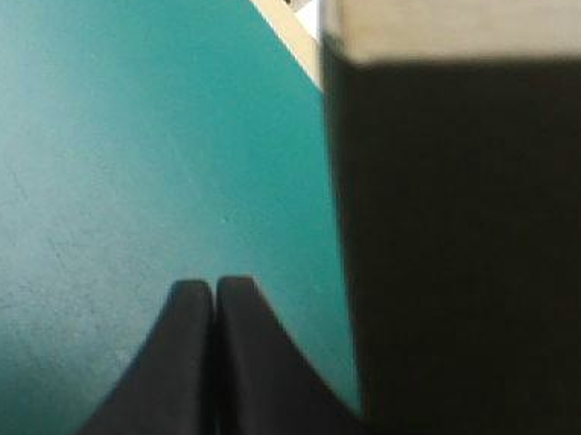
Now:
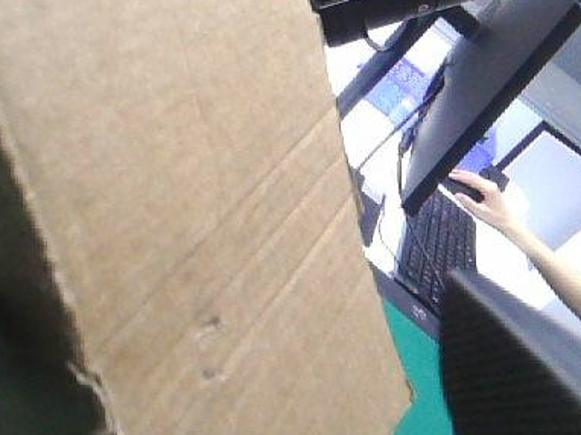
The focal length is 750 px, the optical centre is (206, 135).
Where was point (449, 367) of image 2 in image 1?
on the gripper
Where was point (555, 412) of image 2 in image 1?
on the gripper
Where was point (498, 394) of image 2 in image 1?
on the gripper
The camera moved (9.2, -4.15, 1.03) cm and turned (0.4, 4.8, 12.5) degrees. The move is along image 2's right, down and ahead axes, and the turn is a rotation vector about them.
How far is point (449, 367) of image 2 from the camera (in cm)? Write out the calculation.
In image 1: it moves with the camera, so can't triangulate
Estimated depth ≈ 11.2 cm
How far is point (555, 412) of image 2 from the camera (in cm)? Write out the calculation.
In image 1: it moves with the camera, so can't triangulate
Estimated depth ≈ 8.2 cm
